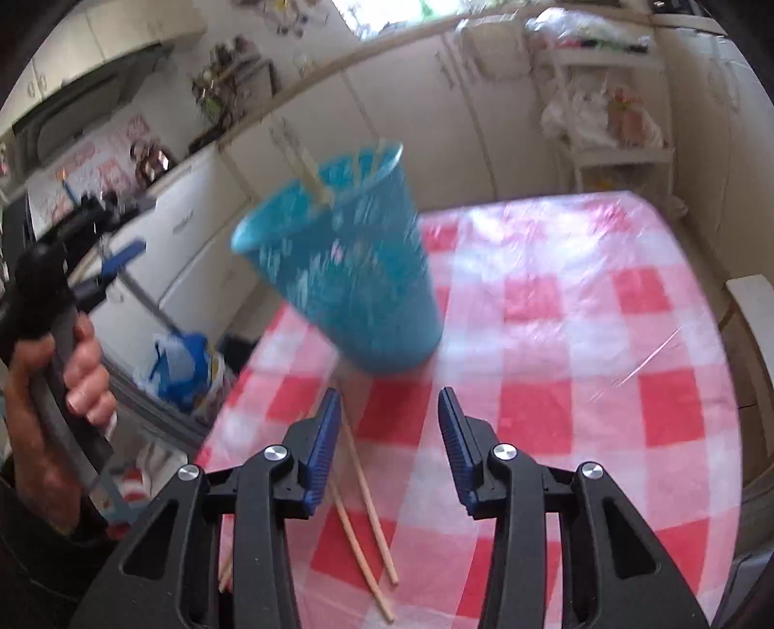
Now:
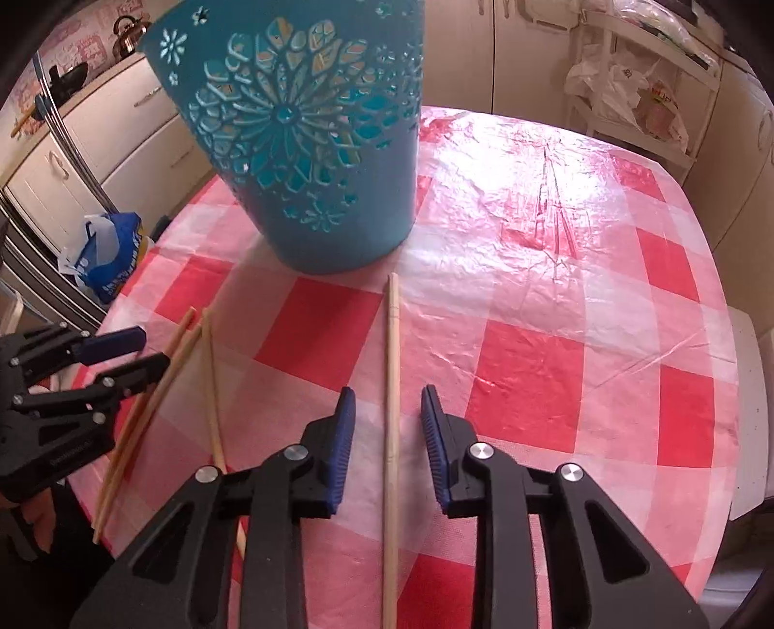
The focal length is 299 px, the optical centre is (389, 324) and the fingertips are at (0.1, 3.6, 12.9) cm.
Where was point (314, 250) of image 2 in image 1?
[380, 360]
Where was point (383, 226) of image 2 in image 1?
[422, 335]
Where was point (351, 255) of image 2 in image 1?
[406, 359]
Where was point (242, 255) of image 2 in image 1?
[327, 370]
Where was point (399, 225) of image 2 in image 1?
[433, 331]
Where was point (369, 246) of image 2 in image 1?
[416, 352]
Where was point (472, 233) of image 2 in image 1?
[484, 324]
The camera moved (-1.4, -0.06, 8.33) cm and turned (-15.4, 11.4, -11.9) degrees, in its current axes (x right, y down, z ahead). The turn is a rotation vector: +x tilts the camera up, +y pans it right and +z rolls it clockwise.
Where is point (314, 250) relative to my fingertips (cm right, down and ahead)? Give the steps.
Same point in image 1: (380, 360)
Lens distortion: too large to triangulate
Estimated depth ≈ 15.3 cm
Right of the camera ≈ -4.0 cm
Down from the camera ≈ -4.0 cm
From the fingertips = (right, down, depth) - fingertips = (-4.0, -4.0, 15.3) - (0.1, 3.6, 12.9) = (-4.1, -7.6, 2.4) cm
Between the fingers? no
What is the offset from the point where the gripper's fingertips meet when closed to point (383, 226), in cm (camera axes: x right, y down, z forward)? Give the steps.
Same point in image 1: (422, 335)
Lens distortion: too large to triangulate
Estimated depth ≈ 15.3 cm
Right of the camera ≈ -0.3 cm
Down from the camera ≈ -5.2 cm
From the fingertips = (right, down, depth) - fingertips = (-0.3, -5.2, 15.3) - (0.1, 3.6, 12.9) = (-0.4, -8.8, 2.4) cm
Between the fingers? no
